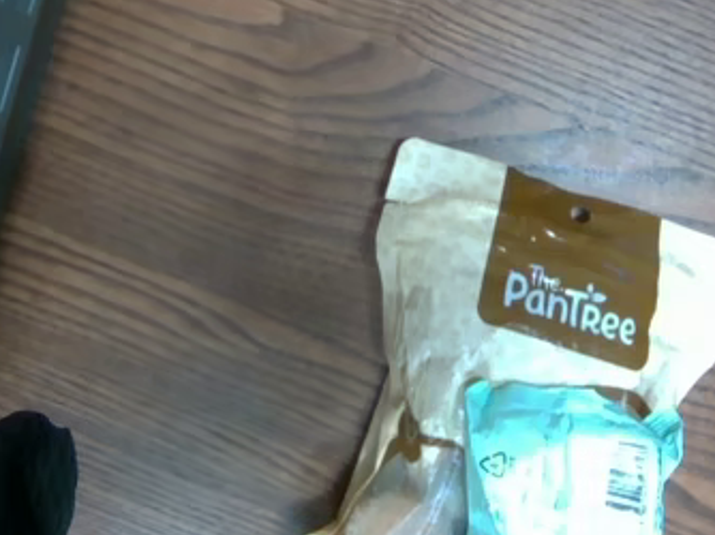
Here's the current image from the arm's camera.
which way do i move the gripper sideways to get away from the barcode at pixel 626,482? left
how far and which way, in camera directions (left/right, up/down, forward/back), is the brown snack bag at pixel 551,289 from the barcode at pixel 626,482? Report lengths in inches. 0.8 inches left, 2.5 inches up, 0.9 inches forward
